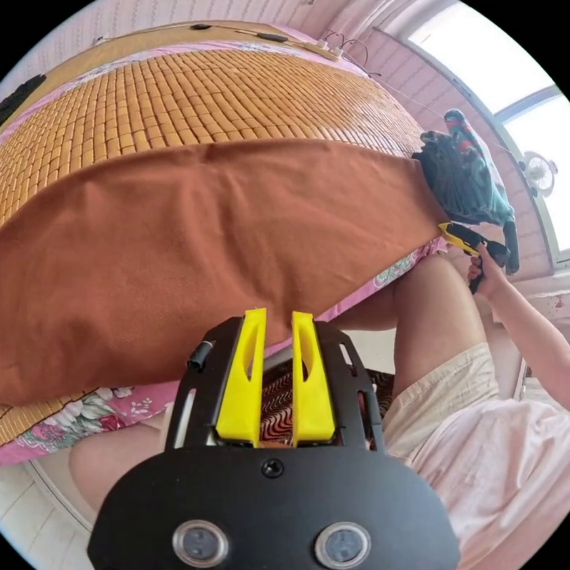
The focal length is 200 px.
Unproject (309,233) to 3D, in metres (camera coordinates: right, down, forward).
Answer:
(0.032, -0.067, 0.262)

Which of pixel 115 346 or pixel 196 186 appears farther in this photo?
pixel 196 186

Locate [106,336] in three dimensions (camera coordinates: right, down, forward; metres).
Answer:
(-0.192, 0.049, 0.159)

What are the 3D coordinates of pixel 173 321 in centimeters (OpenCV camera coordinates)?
(-11.5, 3.5, 18.6)

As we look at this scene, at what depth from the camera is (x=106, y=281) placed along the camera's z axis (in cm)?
16.2

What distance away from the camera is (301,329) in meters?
0.108

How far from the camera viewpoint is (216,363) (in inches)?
3.12

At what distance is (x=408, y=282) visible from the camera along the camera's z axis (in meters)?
0.413

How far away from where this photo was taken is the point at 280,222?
0.824 ft

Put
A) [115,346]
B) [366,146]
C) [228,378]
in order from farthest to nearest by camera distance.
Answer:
[366,146], [115,346], [228,378]

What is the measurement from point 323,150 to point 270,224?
0.196 m

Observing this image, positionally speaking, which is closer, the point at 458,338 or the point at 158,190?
the point at 158,190

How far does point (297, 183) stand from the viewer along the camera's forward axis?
0.908 ft

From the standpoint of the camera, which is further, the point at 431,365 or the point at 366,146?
the point at 366,146

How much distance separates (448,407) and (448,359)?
81 millimetres

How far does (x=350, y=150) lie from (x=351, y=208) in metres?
0.151

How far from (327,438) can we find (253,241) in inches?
8.39

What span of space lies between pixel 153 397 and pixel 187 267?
0.161 meters

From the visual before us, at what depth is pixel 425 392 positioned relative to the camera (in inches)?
9.31

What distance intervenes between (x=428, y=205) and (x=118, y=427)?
2.559ft

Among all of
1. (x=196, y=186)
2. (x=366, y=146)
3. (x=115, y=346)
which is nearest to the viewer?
(x=115, y=346)

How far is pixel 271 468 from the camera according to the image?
0.043 meters

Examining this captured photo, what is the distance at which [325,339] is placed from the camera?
9.8 cm
